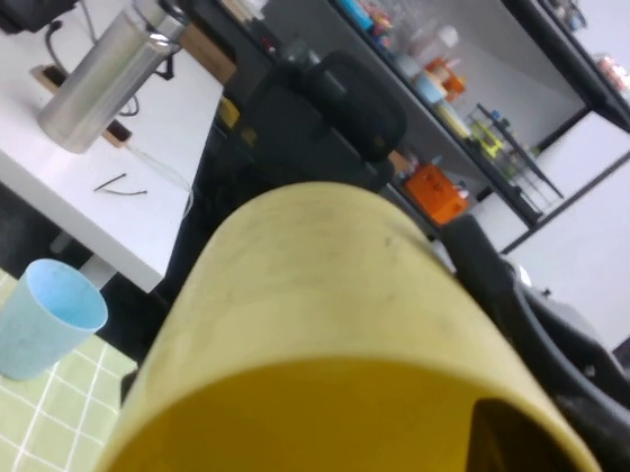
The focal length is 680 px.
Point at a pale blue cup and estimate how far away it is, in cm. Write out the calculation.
Location: (39, 320)
Edges: (11, 294), (69, 352)
Apparent size = √((69 − 11)² + (352 − 294)²) = 82 px
Real size ≈ 8.7 cm
Distance = focal length × real size ÷ apparent size = 680 × 8.7 ÷ 82 = 72.1 cm
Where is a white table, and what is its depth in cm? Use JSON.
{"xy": [12, 135], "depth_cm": 103.7}
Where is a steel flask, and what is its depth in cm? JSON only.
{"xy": [107, 73], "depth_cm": 105.8}
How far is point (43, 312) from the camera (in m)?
0.704
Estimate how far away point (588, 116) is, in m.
3.082
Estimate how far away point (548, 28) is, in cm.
279.3
